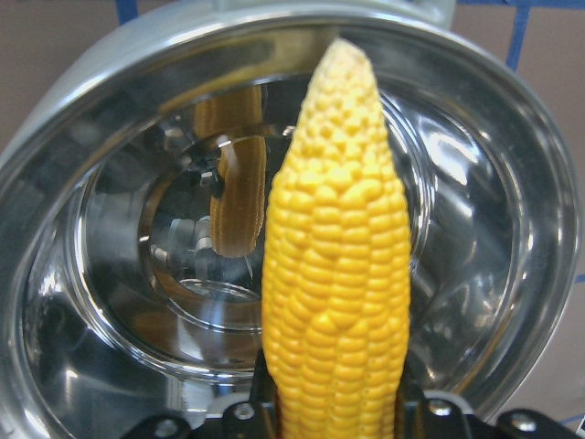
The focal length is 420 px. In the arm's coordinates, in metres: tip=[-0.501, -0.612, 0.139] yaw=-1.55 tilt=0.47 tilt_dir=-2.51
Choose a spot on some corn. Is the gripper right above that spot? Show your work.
Corn: at (335, 278)
Going straight down, the gripper lands at: (266, 239)
Offset right in the image ~ -0.008 m (measured parallel to the ground, though from here the point appears right of the landing spot)
Offset up in the image ~ 0.061 m (measured parallel to the ground, though from here the point appears below the landing spot)
Image right, in the arm's axes = (cos(yaw), sin(yaw)) = (cos(-1.55), sin(-1.55)) = (0.021, -1.000)
Image up, in the arm's axes = (-sin(yaw), cos(yaw)) = (1.000, 0.021)
Move = offset right * image right + offset up * image up = -0.008 * (0.021, -1.000) + 0.061 * (1.000, 0.021) = (0.061, 0.009) m
New position = tip + move = (-0.501, -0.612) + (0.061, 0.009) = (-0.440, -0.603) m
Length of the move = sqrt(0.061**2 + 0.009**2) = 0.062 m
Lined up (within 0.02 m)? 0.062 >= 0.02, so no
